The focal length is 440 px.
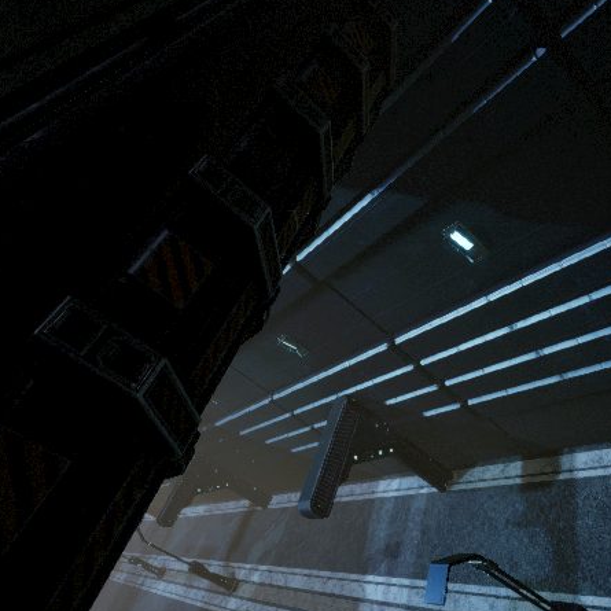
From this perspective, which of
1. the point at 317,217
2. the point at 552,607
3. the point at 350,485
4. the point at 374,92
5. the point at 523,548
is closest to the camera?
the point at 317,217

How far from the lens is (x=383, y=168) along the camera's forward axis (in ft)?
25.0

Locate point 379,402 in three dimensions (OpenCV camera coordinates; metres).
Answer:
(2.27, 2.98, 13.09)

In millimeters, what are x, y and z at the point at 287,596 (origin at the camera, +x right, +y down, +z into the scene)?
(-692, 11716, 16985)

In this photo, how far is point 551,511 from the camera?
10918mm

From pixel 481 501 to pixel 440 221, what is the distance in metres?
9.23

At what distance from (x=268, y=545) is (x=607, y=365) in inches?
689

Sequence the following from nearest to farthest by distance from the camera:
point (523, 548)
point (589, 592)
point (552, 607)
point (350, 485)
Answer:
point (552, 607), point (589, 592), point (523, 548), point (350, 485)

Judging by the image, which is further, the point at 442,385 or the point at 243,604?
the point at 243,604

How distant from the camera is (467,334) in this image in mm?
9662

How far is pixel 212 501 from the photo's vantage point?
1168 inches

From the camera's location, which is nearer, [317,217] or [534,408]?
[317,217]

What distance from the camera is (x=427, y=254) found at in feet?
28.9

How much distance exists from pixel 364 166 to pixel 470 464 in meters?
10.9

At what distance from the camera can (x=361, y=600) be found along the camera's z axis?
13960 millimetres

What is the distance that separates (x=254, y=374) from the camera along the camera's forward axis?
580 inches

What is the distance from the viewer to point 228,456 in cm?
2098

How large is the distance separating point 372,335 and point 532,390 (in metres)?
4.01

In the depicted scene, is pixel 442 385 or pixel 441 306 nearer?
pixel 441 306

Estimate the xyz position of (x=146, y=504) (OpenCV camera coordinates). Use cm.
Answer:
(-97, 122, 264)

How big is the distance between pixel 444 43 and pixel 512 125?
1.50 meters

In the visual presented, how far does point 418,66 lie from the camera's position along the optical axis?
6.50 m

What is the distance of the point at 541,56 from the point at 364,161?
287 centimetres
